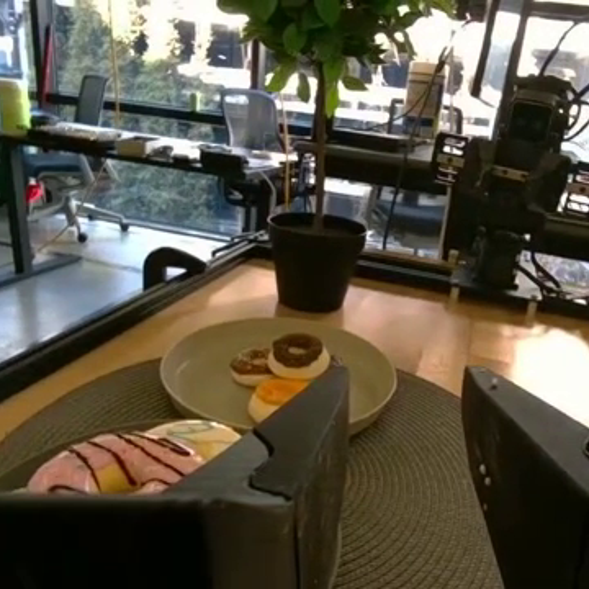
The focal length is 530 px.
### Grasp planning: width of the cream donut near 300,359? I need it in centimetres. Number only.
4.9

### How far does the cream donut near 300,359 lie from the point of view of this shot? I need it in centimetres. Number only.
42.9

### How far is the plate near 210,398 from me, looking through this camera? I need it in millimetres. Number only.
423

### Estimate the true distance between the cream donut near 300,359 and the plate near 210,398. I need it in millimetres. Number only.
78

